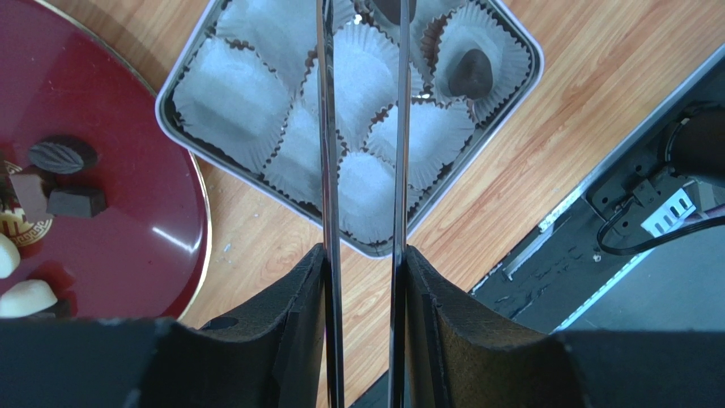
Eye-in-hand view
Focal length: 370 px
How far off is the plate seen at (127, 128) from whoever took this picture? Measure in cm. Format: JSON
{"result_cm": 25.6}

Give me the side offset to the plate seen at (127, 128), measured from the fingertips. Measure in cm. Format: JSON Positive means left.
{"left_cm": 16.9}

